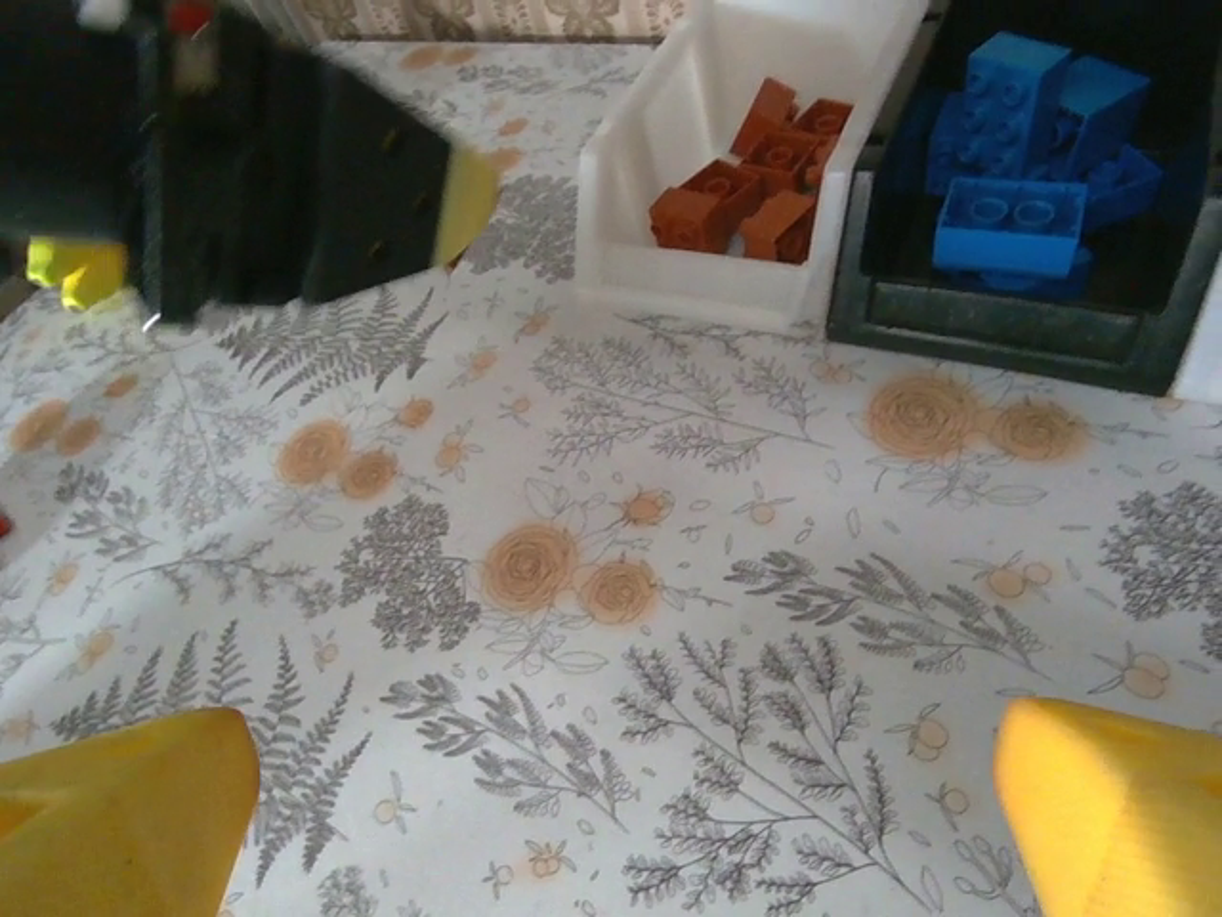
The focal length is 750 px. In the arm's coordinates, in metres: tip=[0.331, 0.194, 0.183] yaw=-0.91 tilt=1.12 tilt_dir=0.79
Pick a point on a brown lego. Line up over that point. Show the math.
Brown lego: pixel (778, 230)
Where the gripper would land: (762, 911)
Offset right in the image ≈ 0.046 m
Offset up in the image ≈ 0.262 m
Image right, in the arm's axes = (cos(yaw), sin(yaw)) = (cos(-0.91), sin(-0.91)) = (0.614, -0.790)
Image up, in the arm's axes = (-sin(yaw), cos(yaw)) = (0.790, 0.614)
Move = offset right × image right + offset up × image up = 0.046 × (0.614, -0.790) + 0.262 × (0.790, 0.614) = (0.235, 0.125) m
New position = tip + move = (0.331, 0.194) + (0.235, 0.125) = (0.566, 0.319) m
Distance to move = √(0.235² + 0.125²) = 0.266 m
Already lined up (within 0.02 m)? 0.266 ≥ 0.02, so no
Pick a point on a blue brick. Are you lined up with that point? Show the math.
Blue brick: pixel (1012, 228)
Where the gripper would land: (762, 911)
Offset right in the image ≈ 0.129 m
Offset up in the image ≈ 0.210 m
Image right, in the arm's axes = (cos(yaw), sin(yaw)) = (cos(-0.91), sin(-0.91)) = (0.614, -0.790)
Image up, in the arm's axes = (-sin(yaw), cos(yaw)) = (0.790, 0.614)
Move = offset right × image right + offset up × image up = 0.129 × (0.614, -0.790) + 0.210 × (0.790, 0.614) = (0.245, 0.027) m
New position = tip + move = (0.331, 0.194) + (0.245, 0.027) = (0.576, 0.221) m
Distance to move = √(0.245² + 0.027²) = 0.246 m
Lined up (within 0.02 m)? 0.246 ≥ 0.02, so no
